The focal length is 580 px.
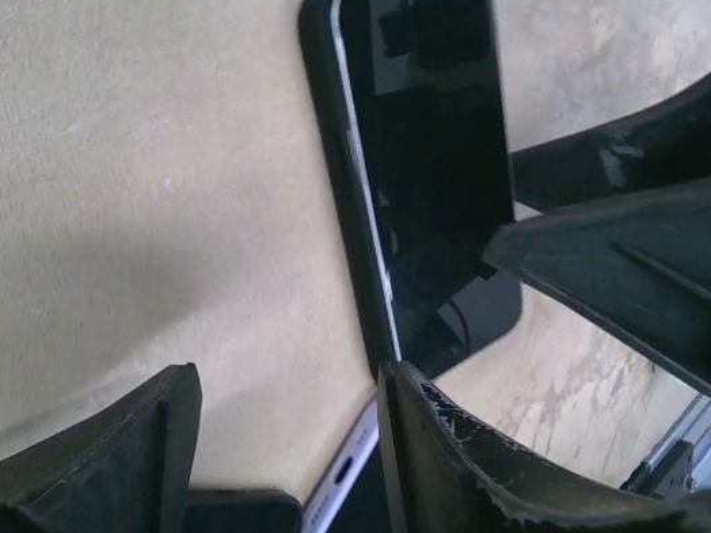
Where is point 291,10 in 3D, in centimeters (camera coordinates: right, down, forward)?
(-2.0, -7.7, 17.5)

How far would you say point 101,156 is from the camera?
14.2 centimetres

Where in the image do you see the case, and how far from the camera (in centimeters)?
(323, 95), 18.2 centimeters

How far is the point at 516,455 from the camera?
0.288 ft

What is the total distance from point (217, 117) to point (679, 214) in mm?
130

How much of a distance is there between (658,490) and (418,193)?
0.396 meters

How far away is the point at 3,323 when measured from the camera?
0.131m

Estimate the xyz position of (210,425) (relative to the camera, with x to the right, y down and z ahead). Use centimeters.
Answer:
(-4.5, 4.9, 17.7)

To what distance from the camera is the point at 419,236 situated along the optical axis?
0.700 ft

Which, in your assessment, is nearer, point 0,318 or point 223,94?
point 0,318

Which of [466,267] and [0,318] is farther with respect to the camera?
[466,267]

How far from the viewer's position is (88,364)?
0.147 meters

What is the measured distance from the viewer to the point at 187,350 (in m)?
0.167

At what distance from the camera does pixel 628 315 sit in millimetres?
179

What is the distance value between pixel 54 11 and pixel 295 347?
11.9 centimetres

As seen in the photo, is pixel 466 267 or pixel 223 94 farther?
pixel 466 267

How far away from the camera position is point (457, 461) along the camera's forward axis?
82mm

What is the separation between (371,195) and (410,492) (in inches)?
4.21

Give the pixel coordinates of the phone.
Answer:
[429,149]
